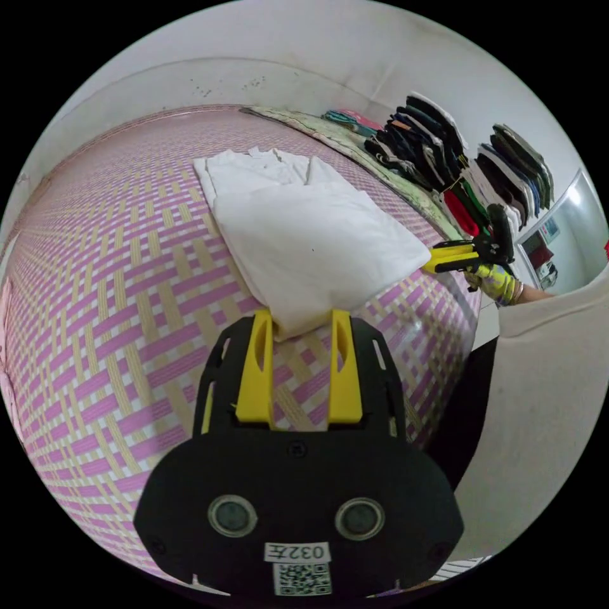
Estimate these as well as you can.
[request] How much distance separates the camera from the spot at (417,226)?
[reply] 0.414 meters
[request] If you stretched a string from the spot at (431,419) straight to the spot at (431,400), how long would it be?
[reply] 0.024 meters
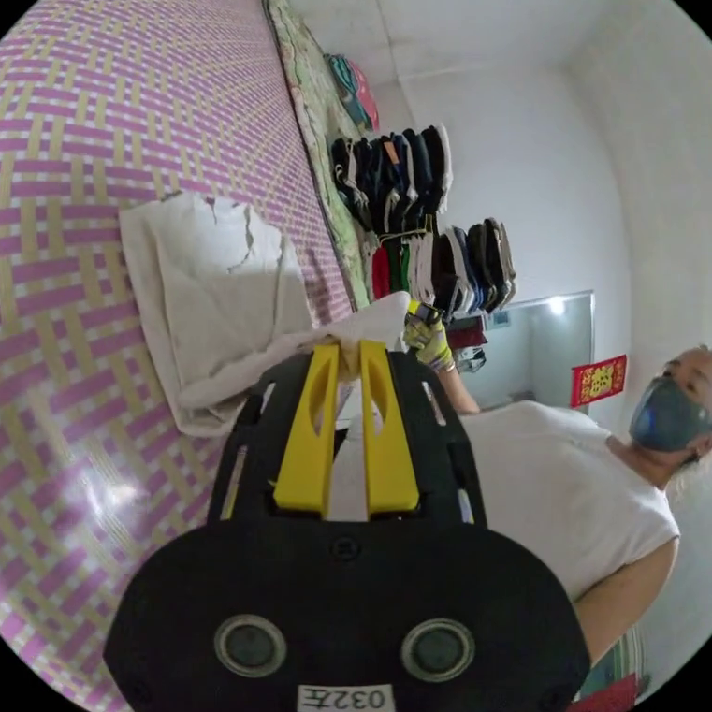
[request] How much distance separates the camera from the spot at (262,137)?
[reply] 0.438 meters
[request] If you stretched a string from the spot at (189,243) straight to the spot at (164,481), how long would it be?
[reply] 0.261 meters
